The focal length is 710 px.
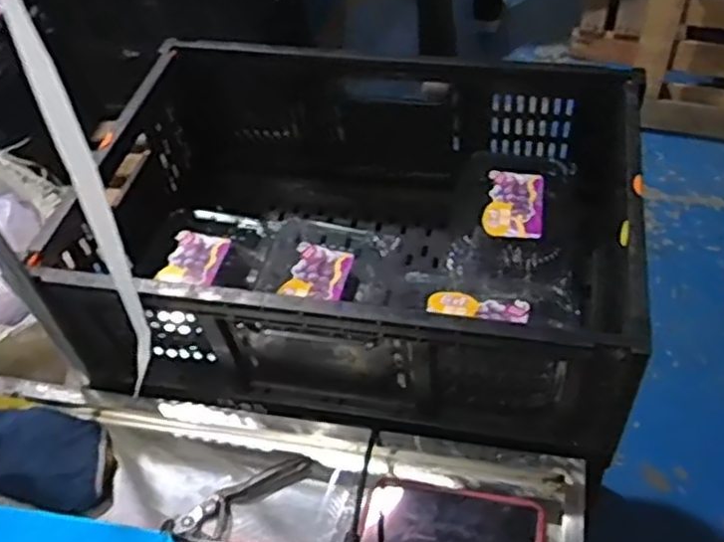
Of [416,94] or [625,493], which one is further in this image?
[625,493]

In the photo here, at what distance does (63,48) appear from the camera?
7.210 feet

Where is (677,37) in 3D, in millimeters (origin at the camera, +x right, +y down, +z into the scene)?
(1002, -744, 2204)

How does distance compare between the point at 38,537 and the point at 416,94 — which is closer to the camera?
the point at 38,537

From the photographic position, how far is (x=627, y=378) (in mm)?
616

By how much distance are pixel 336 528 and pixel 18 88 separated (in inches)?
67.35

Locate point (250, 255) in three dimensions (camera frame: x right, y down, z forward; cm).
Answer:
(-14.5, -2.1, 94.7)

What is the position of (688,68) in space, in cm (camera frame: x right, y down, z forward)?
(105.4, -65.6, 223.8)

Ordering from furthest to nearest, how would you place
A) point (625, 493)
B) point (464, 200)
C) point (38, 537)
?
point (625, 493) → point (464, 200) → point (38, 537)

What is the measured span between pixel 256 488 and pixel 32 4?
1903mm

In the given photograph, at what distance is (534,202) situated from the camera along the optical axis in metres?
0.855

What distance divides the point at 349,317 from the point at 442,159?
41.1 centimetres

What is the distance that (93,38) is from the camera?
2.159 meters

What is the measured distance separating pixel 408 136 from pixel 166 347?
1.389 feet

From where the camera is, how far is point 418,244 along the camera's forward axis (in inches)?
38.36

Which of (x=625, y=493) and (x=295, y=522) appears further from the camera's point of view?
(x=625, y=493)

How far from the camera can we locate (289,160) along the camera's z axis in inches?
40.59

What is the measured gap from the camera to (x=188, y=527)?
709 mm

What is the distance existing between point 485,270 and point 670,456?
0.989 metres

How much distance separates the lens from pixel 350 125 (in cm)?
98.3

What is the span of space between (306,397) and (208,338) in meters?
0.124

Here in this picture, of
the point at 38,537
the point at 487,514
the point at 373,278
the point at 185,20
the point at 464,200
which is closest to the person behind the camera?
the point at 38,537

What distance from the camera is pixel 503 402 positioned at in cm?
73.7
